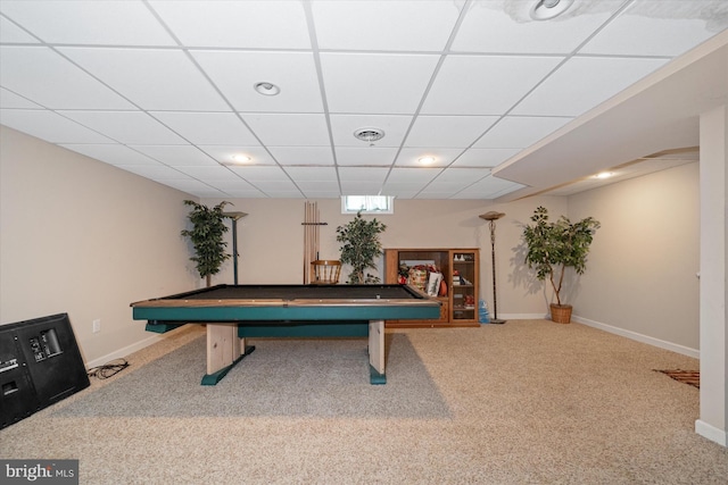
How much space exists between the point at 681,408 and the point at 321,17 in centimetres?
373

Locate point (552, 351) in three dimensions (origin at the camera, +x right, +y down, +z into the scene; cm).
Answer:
(235, 136, 367)

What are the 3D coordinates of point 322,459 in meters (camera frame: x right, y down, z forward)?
(-0.25, 1.32, 1.79)

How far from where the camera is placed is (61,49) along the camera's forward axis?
4.94ft

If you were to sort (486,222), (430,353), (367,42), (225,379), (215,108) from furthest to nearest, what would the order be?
(486,222)
(430,353)
(225,379)
(215,108)
(367,42)

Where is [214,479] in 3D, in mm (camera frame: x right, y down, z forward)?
(-834, 1325, 1640)

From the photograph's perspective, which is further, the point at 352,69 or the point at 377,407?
the point at 377,407

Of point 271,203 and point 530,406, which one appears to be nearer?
point 530,406

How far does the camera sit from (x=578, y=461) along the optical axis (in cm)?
178

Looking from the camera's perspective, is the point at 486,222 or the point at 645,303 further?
the point at 486,222

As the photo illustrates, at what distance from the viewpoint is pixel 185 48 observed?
150cm

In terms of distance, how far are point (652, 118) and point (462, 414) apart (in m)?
2.56

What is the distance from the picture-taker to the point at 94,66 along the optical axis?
164 cm

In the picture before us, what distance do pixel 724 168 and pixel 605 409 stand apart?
190 cm

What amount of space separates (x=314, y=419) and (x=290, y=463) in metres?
0.46

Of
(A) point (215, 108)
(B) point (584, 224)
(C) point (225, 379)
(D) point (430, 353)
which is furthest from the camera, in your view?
(B) point (584, 224)

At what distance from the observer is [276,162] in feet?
11.1

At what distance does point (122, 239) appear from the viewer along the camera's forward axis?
141 inches

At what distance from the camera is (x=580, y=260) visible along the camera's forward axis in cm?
485

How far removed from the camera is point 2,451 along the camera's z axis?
6.07ft

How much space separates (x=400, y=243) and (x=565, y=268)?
3.02 m

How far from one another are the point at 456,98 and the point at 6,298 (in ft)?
12.6

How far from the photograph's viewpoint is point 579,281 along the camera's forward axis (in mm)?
5113
